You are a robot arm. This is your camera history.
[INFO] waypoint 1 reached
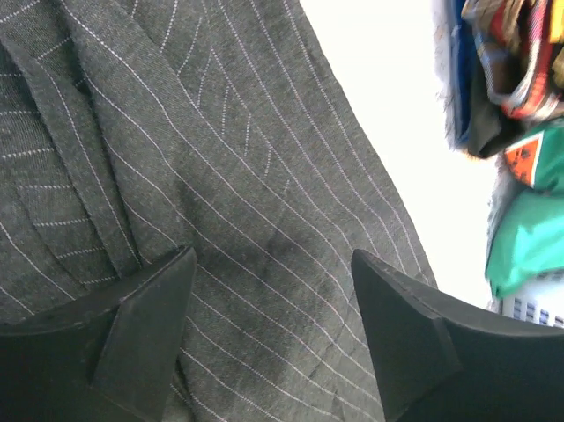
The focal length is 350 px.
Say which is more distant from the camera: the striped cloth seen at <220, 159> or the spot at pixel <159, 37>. the striped cloth seen at <220, 159>
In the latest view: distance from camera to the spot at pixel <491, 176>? 0.340 metres
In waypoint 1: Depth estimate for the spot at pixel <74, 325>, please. 0.066 metres
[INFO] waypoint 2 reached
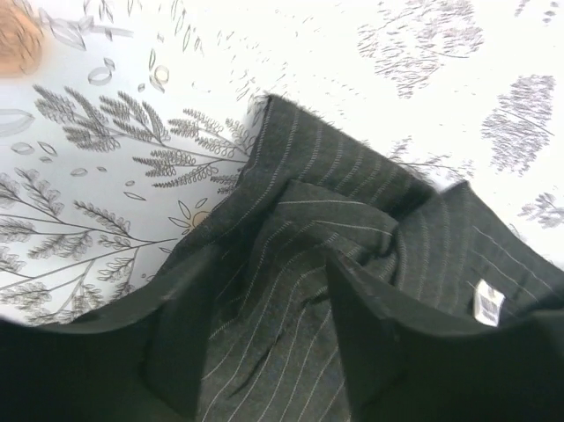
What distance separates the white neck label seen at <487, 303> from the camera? 0.196 metres
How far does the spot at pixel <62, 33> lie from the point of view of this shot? 0.128 metres
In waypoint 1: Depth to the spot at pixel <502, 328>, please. 0.064 metres
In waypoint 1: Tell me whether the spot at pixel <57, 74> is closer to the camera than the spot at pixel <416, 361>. no
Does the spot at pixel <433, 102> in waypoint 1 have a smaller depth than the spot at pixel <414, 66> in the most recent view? no
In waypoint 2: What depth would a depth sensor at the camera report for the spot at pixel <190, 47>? 0.142 metres
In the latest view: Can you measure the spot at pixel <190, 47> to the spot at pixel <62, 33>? 0.047 metres
